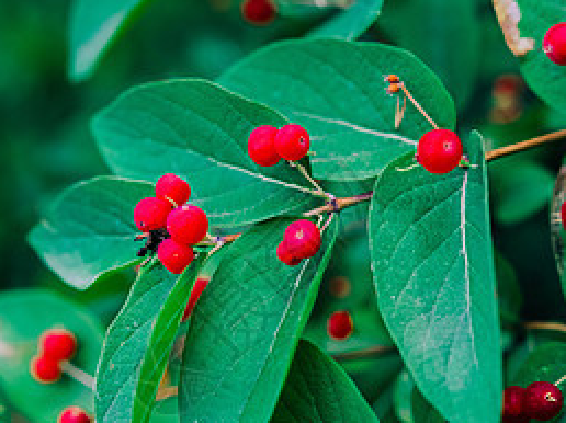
From the lens, the berry cluster at pixel (172, 222) is about 254 mm away.
Looking through the camera, the green leaf at pixel (442, 288) is about 238 mm away.
The z-distance from the camera to point (132, 110) is 285 mm.
Between the berry cluster at pixel (172, 222) and the green leaf at pixel (442, 288), the distance is 52 mm.
As for point (231, 340) and point (99, 18), the farther away is point (99, 18).
As the crow flies, point (99, 18) to point (115, 14) is 6 mm.
